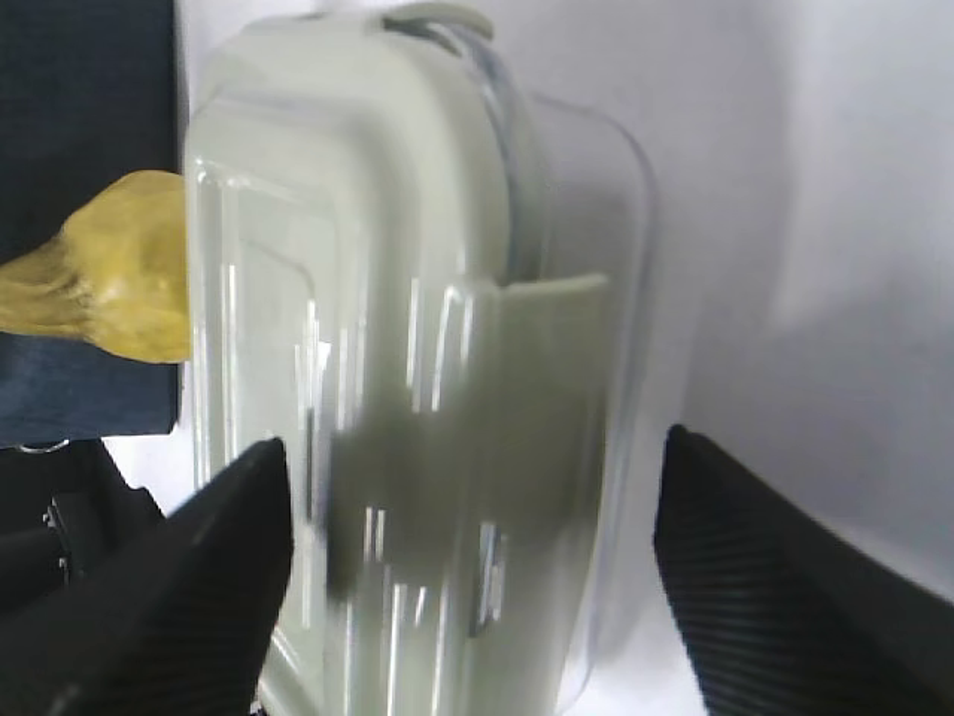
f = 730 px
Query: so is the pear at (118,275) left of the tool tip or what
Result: Yep.
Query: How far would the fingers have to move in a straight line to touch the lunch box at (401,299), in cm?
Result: It measures 4.1cm.
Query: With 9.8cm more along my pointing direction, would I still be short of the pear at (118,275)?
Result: Yep.
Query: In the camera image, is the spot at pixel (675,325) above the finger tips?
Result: Yep.
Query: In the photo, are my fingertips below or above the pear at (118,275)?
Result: In the photo, the fingertips are below the pear at (118,275).
